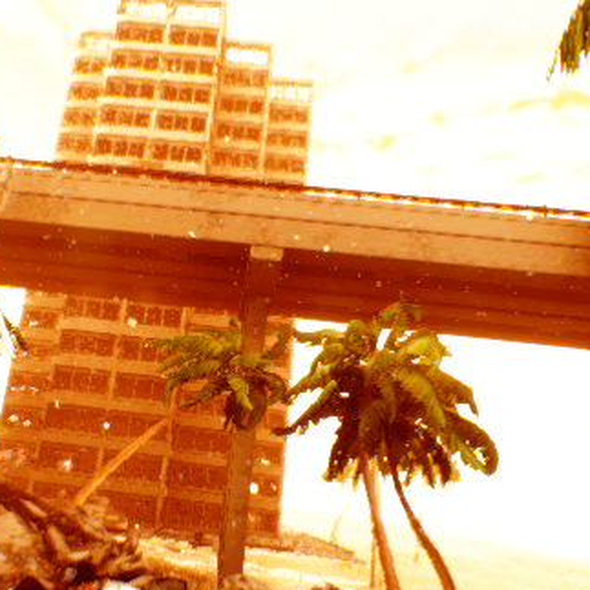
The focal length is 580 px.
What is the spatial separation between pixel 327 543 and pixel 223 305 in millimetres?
27779

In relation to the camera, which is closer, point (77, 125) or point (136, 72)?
point (136, 72)

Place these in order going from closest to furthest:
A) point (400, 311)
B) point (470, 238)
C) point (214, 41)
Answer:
point (400, 311)
point (470, 238)
point (214, 41)

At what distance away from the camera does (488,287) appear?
116 feet

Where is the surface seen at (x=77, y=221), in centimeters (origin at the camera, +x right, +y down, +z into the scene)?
(-1143, -382, 2916)

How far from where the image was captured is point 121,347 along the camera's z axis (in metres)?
44.6

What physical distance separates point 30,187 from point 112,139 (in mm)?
22985

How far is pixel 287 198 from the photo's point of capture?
30980 millimetres

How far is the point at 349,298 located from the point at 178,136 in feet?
79.3

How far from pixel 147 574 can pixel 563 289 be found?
27.6 metres

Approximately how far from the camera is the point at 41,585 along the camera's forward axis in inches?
450

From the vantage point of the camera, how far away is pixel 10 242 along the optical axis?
105ft

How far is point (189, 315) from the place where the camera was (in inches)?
1937

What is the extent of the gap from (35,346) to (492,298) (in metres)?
36.3

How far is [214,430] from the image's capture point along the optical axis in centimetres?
4859

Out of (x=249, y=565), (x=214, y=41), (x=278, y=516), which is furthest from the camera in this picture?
(x=214, y=41)

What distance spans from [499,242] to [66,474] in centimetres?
3259

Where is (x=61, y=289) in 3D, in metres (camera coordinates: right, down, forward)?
(-16.55, -0.41, 38.85)

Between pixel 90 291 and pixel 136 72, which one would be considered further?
pixel 136 72

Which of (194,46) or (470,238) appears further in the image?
(194,46)

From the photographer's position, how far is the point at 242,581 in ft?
34.3

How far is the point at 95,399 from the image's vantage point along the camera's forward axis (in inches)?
1685

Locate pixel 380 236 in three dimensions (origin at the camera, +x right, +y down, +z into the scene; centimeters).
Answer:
(395, -285, 3122)
